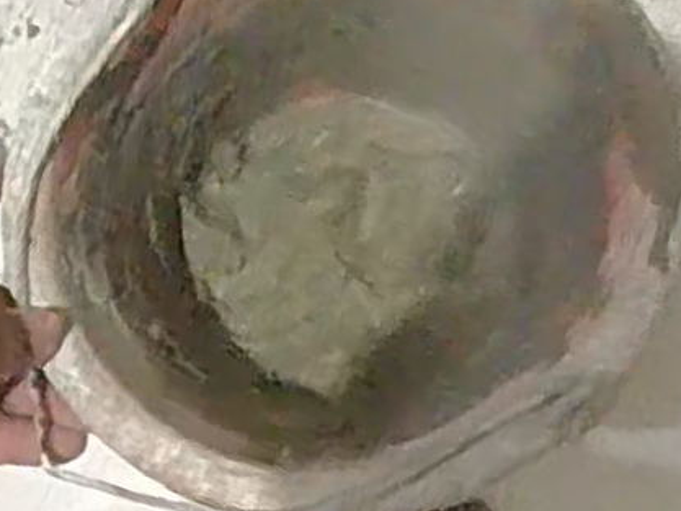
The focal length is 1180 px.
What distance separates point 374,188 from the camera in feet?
1.953

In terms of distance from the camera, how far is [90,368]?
0.435 metres

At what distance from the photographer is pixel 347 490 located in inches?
16.71

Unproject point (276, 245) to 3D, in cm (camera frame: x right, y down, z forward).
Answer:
(-3.2, -0.5, 59.2)

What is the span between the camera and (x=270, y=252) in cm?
59.1

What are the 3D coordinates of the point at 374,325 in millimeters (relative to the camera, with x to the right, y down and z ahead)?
(17, 34, 577)

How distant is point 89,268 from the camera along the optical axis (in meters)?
0.475

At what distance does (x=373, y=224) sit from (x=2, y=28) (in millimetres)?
222

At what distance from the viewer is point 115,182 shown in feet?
1.646

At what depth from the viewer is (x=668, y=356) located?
24.09 inches

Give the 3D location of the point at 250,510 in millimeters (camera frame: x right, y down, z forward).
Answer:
(-32, 90, 423)

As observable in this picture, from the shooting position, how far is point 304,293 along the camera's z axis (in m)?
0.587

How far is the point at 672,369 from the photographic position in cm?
60.9
